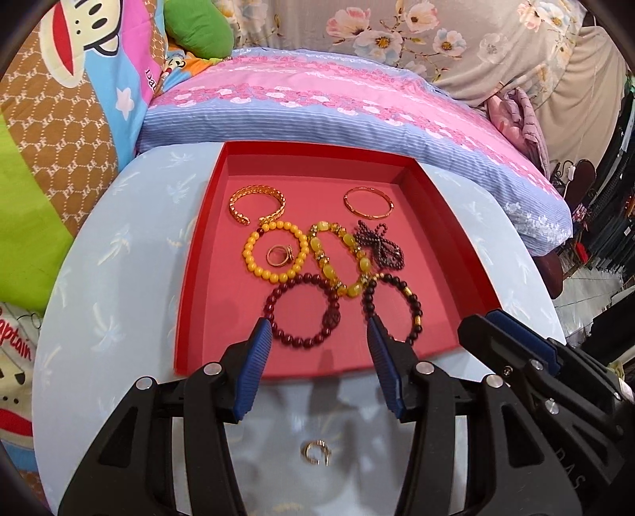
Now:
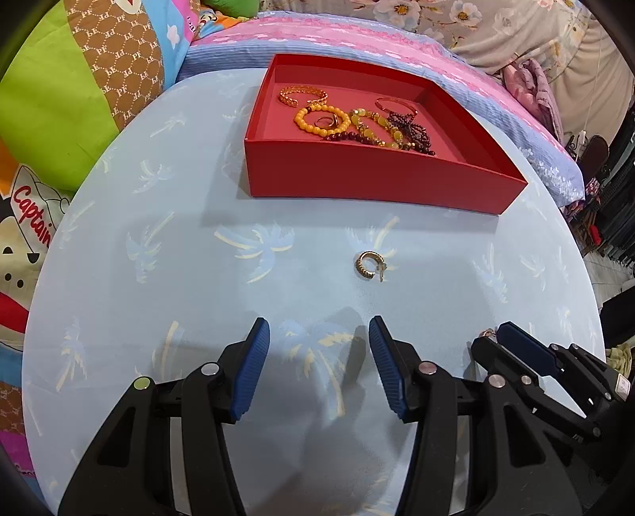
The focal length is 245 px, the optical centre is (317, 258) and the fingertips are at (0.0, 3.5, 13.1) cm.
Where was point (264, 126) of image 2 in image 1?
[209, 263]
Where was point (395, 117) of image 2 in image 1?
[363, 233]
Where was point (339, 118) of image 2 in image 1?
[296, 243]
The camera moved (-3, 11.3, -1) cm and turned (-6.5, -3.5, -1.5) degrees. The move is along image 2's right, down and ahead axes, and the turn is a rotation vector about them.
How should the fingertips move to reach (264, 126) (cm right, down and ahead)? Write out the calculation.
Match in image 1: (209, 263)
Lens distortion: too large to triangulate
Estimated depth ~ 20.9 cm
Right of the camera ~ -5.1 cm
Down from the camera ~ -12.8 cm
From the fingertips = (right, down, depth) - fingertips = (-5.1, -12.8, 20.9) - (0.0, 3.5, 13.1) = (-5.1, -16.3, 7.8) cm
Between the fingers? no
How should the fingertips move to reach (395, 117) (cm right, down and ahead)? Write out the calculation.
Match in image 1: (363, 233)
Lens distortion: too large to triangulate
Estimated depth ~ 24.4 cm
Right of the camera ~ 9.2 cm
Down from the camera ~ -16.6 cm
From the fingertips = (right, down, depth) - fingertips = (9.2, -16.6, 24.4) - (0.0, 3.5, 13.1) = (9.2, -20.1, 11.3) cm
Between the fingers? no
